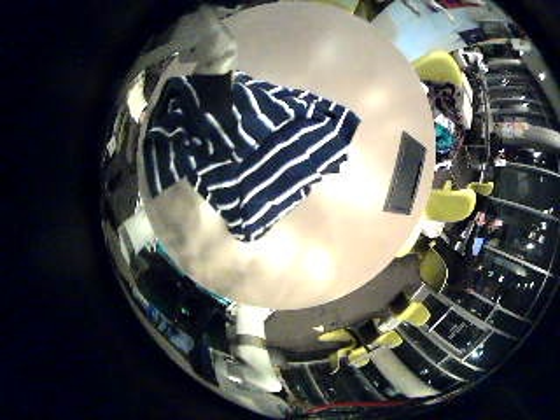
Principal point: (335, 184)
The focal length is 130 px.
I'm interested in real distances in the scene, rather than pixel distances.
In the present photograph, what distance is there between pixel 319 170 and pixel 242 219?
13.8 centimetres

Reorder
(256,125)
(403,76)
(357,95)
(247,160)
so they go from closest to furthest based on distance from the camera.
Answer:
(256,125)
(247,160)
(357,95)
(403,76)

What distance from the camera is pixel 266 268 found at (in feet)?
0.785

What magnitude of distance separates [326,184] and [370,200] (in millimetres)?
122

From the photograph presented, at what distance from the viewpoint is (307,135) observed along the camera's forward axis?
17.0 cm

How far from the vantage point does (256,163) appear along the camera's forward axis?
159 millimetres

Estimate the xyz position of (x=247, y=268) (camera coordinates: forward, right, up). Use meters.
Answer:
(0.221, -0.193, -0.183)

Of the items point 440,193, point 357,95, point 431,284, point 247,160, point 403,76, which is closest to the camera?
point 247,160

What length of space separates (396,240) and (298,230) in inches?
12.66

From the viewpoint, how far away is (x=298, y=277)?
0.894ft

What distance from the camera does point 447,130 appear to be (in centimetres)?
46.8

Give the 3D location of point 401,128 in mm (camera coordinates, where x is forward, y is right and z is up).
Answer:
(323, 181, 155)

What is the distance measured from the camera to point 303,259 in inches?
10.67

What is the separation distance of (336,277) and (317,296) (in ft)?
0.286

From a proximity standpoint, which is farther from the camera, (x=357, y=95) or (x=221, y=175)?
(x=357, y=95)

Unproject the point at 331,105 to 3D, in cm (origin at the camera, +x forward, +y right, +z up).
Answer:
(23.4, -0.9, 15.5)

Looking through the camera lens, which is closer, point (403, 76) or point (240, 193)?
point (240, 193)

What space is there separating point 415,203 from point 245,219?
1.524ft

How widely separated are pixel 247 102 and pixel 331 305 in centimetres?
205.3

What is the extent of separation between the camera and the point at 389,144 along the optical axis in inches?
12.34

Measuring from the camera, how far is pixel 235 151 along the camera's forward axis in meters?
0.124

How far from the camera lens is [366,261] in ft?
1.156

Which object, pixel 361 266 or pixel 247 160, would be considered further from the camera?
pixel 361 266
